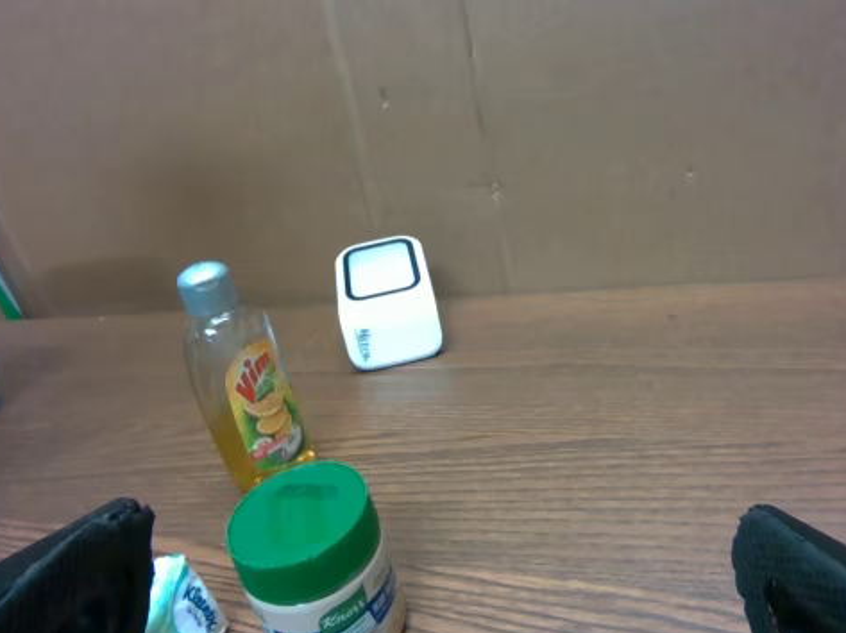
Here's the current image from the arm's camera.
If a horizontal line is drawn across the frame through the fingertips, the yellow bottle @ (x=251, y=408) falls above it.
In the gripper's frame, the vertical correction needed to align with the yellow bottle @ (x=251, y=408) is 14 cm down.
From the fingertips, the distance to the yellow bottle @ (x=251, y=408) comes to 31 cm.
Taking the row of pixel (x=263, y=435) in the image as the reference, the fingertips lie below it.
